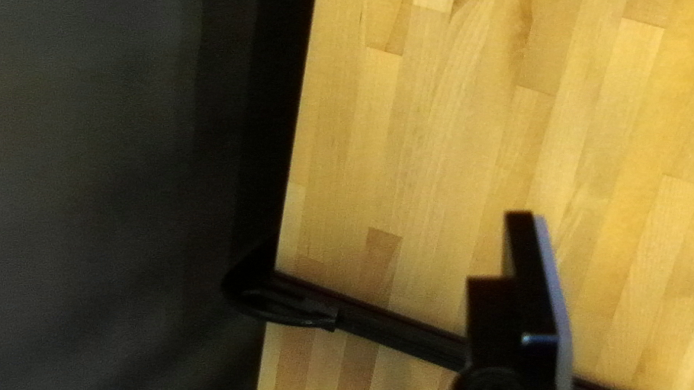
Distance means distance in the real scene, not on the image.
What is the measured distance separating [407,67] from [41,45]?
0.836ft

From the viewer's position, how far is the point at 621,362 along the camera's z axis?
589 millimetres

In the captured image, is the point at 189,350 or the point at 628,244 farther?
the point at 189,350

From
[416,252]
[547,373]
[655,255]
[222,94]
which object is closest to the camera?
[547,373]

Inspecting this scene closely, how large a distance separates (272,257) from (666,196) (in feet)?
1.073

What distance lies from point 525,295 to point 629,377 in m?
0.526

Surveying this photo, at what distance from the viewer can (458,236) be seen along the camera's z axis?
608 millimetres

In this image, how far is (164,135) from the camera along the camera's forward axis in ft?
2.440

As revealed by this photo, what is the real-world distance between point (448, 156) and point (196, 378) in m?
0.473

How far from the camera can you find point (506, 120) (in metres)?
0.561

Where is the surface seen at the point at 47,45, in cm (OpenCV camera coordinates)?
(-20.7, -10.5, 59.1)

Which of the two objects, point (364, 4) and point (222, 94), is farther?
point (222, 94)

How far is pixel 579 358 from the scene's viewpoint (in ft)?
1.975

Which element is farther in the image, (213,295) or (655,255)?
(213,295)

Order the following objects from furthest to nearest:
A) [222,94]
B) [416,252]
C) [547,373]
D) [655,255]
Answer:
[222,94] > [416,252] > [655,255] > [547,373]

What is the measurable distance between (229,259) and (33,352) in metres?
0.271

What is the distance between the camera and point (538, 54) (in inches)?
21.11

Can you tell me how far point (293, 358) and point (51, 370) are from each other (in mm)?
196

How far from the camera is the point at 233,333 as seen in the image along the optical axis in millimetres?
972

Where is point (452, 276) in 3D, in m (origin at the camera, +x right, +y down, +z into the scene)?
(0.084, 0.064, 0.622)

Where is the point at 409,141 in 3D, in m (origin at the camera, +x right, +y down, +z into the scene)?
(0.048, -0.040, 0.598)

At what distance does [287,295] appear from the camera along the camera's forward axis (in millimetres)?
661

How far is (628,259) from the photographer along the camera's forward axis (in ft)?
1.836
